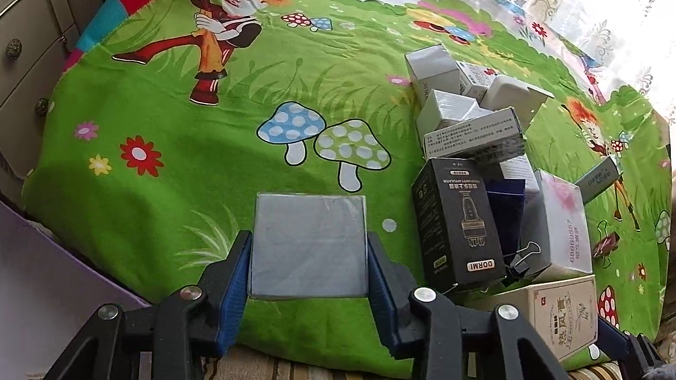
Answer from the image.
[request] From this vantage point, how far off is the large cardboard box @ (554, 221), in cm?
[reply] About 15.9 centimeters.
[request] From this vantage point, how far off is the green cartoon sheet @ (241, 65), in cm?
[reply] About 26.8 centimeters.
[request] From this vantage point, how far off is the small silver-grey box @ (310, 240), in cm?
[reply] About 10.4 centimeters.
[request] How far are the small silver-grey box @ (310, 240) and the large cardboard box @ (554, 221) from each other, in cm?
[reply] About 19.7 centimeters.
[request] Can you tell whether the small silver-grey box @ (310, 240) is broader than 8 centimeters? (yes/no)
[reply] No.
